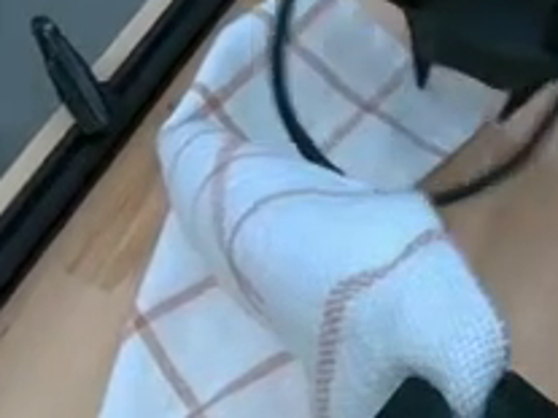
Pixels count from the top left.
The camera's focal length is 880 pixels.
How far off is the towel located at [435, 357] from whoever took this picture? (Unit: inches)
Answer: 4.0in
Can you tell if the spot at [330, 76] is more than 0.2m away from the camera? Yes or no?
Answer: yes
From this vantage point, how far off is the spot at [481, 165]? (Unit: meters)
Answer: 0.468m
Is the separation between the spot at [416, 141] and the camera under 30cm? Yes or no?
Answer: no
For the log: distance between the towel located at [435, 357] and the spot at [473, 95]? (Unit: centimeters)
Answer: 39.6cm
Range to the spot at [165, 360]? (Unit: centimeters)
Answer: 40.6cm
